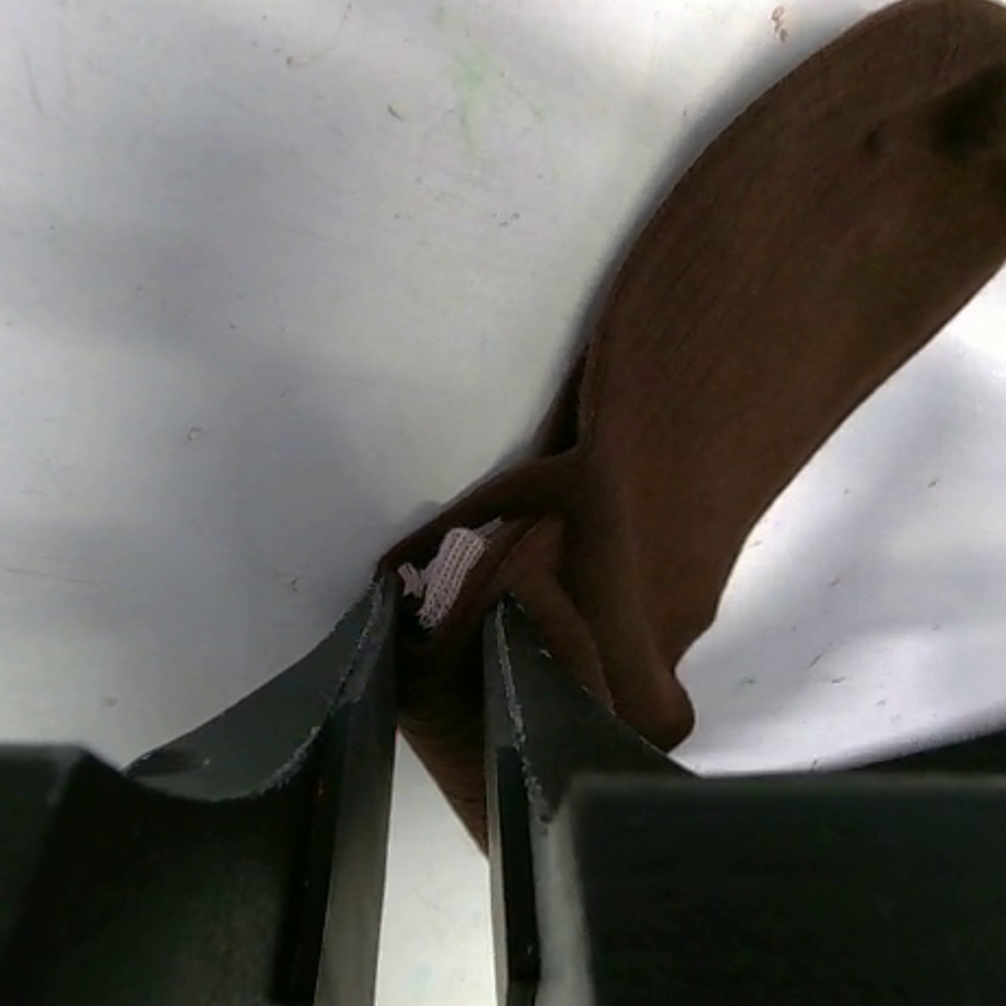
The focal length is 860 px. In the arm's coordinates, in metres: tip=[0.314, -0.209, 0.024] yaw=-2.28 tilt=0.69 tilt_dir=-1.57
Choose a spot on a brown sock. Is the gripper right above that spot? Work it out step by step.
Brown sock: pixel (847, 214)
Going straight down, the gripper lands at: (445, 606)
Gap right in the picture ≈ 0.099 m
Gap up in the picture ≈ 0.058 m
Picture right, in the arm's axes = (cos(yaw), sin(yaw)) = (cos(-2.28), sin(-2.28)) = (-0.651, -0.759)
Picture up, in the arm's axes = (-sin(yaw), cos(yaw)) = (0.759, -0.651)
Move = gap right × picture right + gap up × picture up = 0.099 × (-0.651, -0.759) + 0.058 × (0.759, -0.651) = (-0.020, -0.113) m
New position = tip + move = (0.314, -0.209) + (-0.020, -0.113) = (0.294, -0.322) m
Distance to move = √((-0.020)² + (-0.113)²) = 0.115 m
Lined up (within 0.02 m)? 0.115 ≥ 0.02, so no
